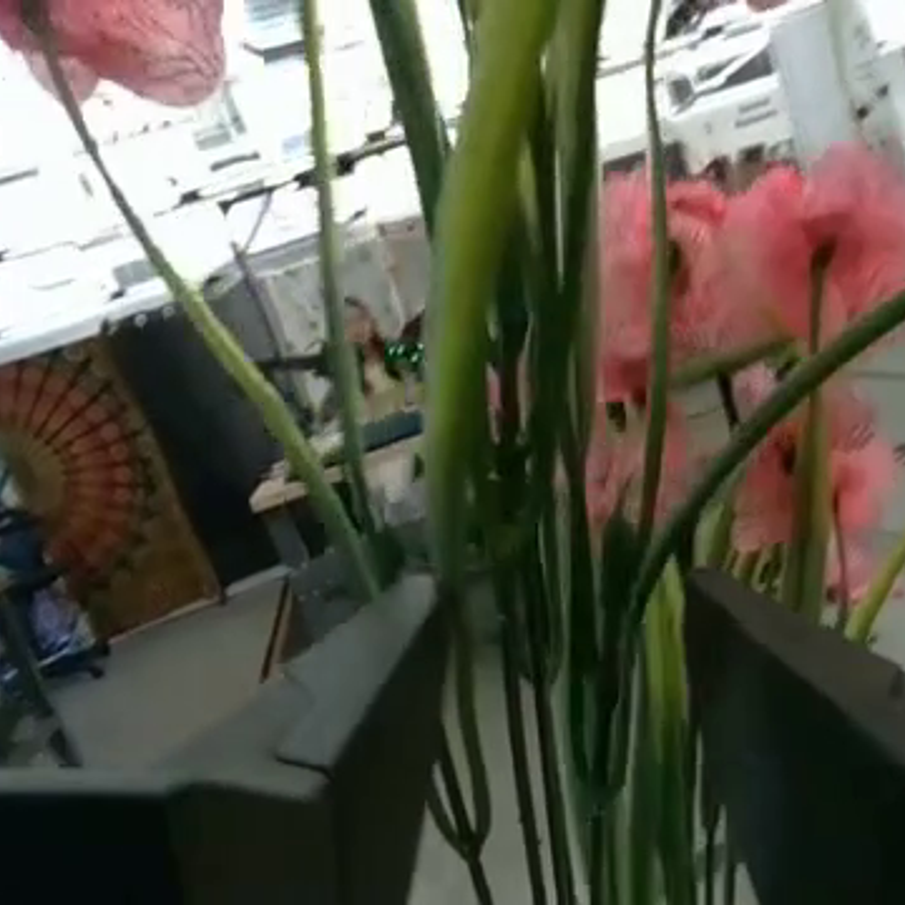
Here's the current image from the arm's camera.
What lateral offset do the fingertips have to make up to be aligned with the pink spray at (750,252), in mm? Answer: Right 32 millimeters.
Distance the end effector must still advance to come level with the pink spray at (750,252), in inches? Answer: 1.6 inches.
